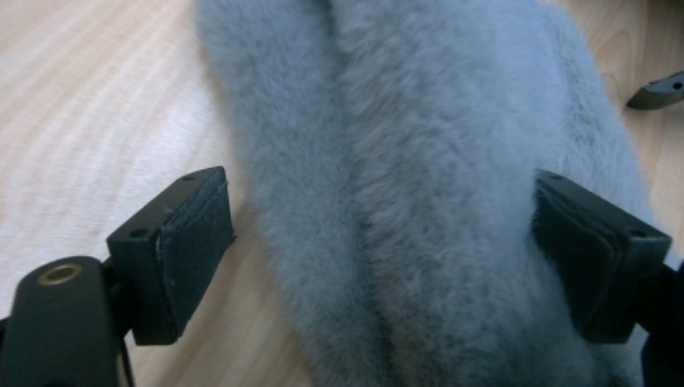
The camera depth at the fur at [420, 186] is 8.9 centimeters.
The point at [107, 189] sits 10.1 centimeters from the camera.
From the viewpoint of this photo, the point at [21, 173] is 9.6 centimeters away.
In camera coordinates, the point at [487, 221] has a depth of 8.6 centimeters.
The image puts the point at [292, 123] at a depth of 10.2 centimeters.
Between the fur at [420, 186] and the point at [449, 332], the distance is 3.6 centimeters.
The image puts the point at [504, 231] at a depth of 8.5 centimeters.
